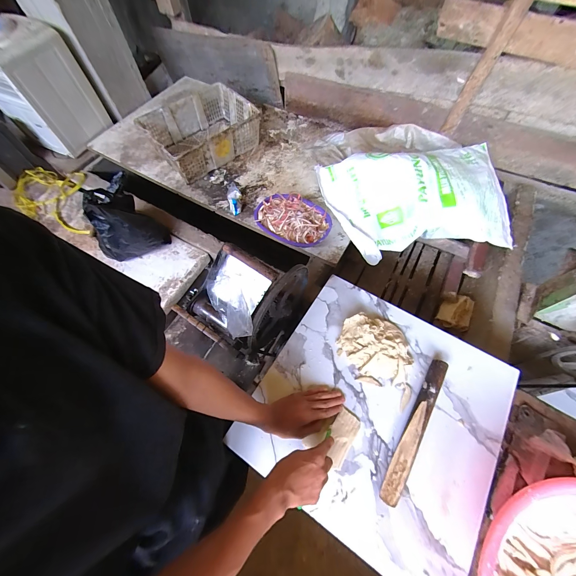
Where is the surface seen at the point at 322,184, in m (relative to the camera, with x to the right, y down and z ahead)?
(0.136, -0.411, 1.047)

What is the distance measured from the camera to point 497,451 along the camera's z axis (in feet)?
1.79

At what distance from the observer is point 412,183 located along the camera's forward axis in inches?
36.66

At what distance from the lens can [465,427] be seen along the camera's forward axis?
1.864 ft

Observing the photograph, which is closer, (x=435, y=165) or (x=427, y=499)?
(x=427, y=499)

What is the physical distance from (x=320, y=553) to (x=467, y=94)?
6.605ft

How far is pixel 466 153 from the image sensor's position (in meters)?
1.06

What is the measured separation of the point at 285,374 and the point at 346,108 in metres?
1.36

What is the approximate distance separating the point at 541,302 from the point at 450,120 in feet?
2.92

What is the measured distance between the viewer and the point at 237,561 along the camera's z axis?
33.2cm

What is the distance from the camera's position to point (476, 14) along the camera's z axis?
37.81 inches

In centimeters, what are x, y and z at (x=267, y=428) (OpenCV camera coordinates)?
(-4.2, 27.9, 52.5)

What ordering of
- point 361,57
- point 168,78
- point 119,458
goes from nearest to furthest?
1. point 119,458
2. point 361,57
3. point 168,78

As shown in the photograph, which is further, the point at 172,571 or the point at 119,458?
the point at 172,571

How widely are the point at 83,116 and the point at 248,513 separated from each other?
1.52m

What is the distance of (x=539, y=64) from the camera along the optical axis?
968 mm

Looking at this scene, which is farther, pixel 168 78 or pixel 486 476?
pixel 168 78

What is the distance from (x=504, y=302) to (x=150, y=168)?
154.6cm

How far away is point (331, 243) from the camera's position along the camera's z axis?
1034 mm

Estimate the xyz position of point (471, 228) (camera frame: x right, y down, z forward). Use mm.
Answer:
(654, -214, 943)

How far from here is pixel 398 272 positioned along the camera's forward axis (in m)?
1.17

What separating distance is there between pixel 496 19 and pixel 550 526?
149.2cm

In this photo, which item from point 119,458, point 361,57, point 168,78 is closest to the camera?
point 119,458
